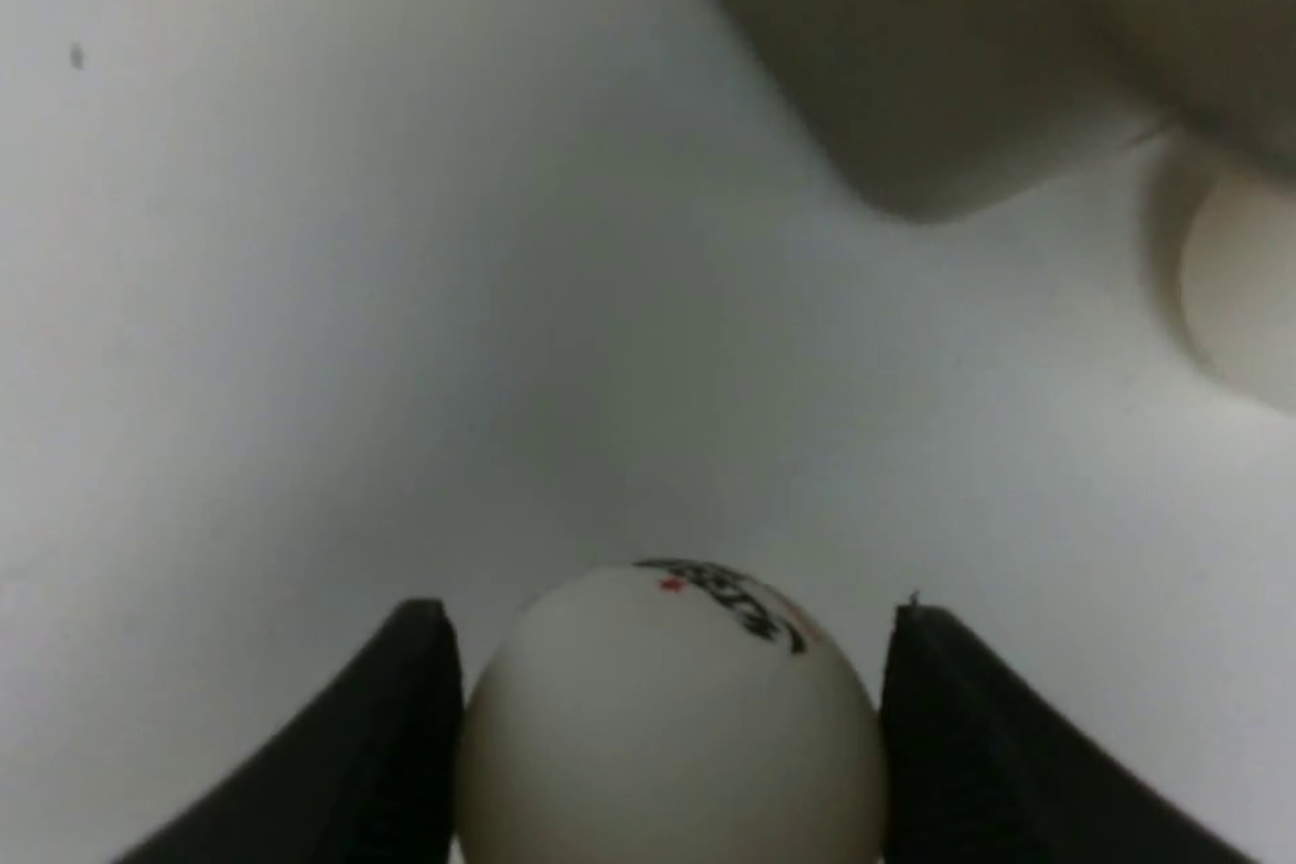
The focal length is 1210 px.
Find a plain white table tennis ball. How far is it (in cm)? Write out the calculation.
Position in the image: (673, 727)
Edge pixels: (467, 712), (874, 712)
Apparent size = 874 − 467 = 407 px
True size ≈ 3.5 cm
Distance from the camera = focal length × true size ÷ apparent size = 1210 × 3.5 ÷ 407 = 10.4 cm
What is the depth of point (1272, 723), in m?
0.171
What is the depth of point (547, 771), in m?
0.097
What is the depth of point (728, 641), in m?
0.103
